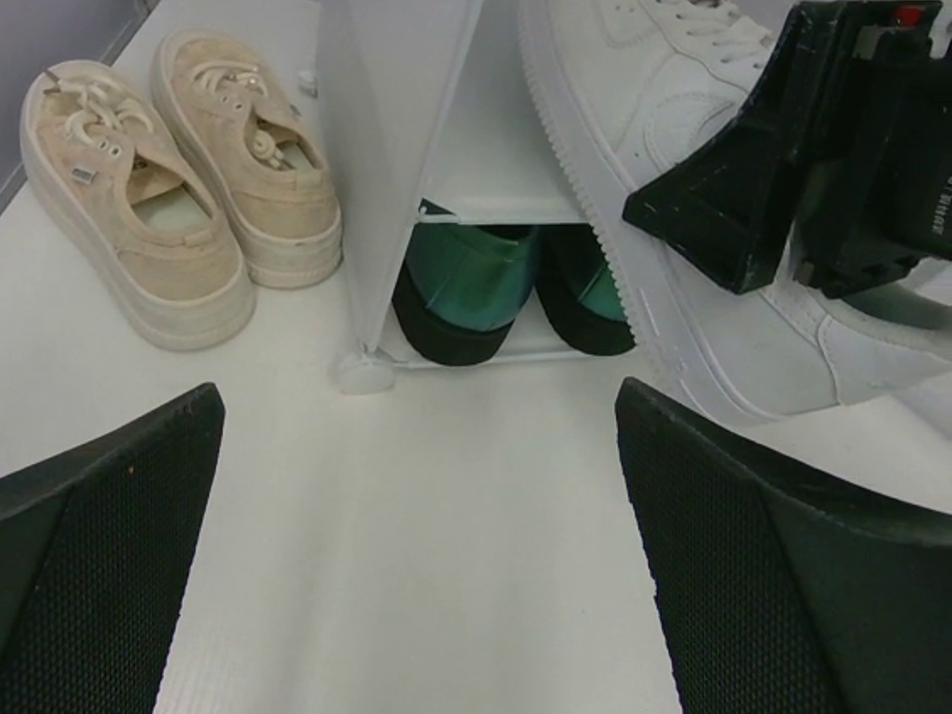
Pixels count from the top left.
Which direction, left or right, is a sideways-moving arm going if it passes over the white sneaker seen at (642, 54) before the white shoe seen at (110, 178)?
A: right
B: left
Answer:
B
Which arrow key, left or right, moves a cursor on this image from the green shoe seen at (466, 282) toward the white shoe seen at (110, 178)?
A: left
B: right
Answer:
A
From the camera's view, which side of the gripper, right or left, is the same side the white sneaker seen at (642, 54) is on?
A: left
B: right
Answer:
B
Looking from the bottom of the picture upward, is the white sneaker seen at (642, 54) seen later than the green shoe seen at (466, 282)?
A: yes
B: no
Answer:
A
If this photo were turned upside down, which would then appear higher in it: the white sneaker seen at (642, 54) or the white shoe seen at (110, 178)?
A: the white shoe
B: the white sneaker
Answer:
A
